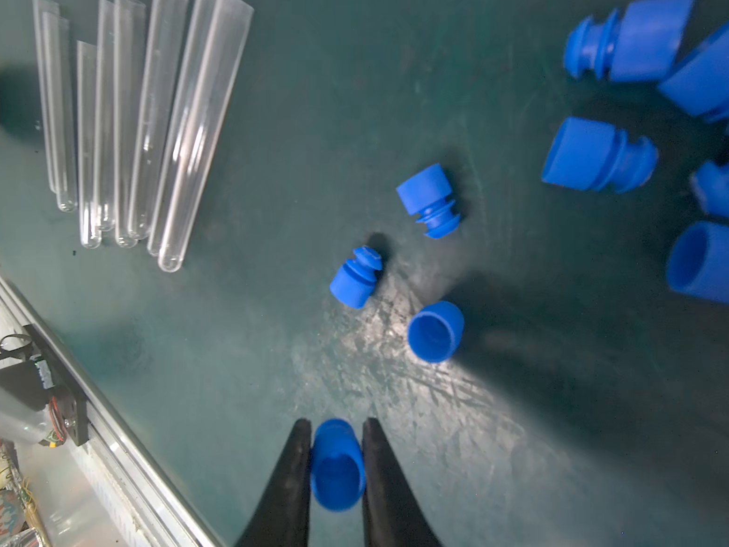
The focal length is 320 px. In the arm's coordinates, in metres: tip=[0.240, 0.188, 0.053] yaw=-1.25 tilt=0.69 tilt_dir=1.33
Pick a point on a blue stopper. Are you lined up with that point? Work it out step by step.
Blue stopper: pixel (336, 466)
Spot straight below the gripper: (395, 377)
Gap right in the image ~ 0.008 m (as if seen from straight overhead; perspective puts the point's pixel left of the landing spot)
Gap up in the image ~ 0.002 m
Image right, in the arm's axes = (cos(yaw), sin(yaw)) = (cos(-1.25), sin(-1.25)) = (0.315, -0.949)
Image up, in the arm's axes = (-sin(yaw), cos(yaw)) = (0.949, 0.315)
Move = gap right * image right + gap up * image up = 0.008 * (0.315, -0.949) + 0.002 * (0.949, 0.315) = (0.004, -0.007) m
New position = tip + move = (0.240, 0.188) + (0.004, -0.007) = (0.244, 0.181) m
Distance to move = sqrt(0.004**2 + (-0.007)**2) = 0.008 m
Lined up (within 0.02 m)? 0.008 < 0.02, so yes
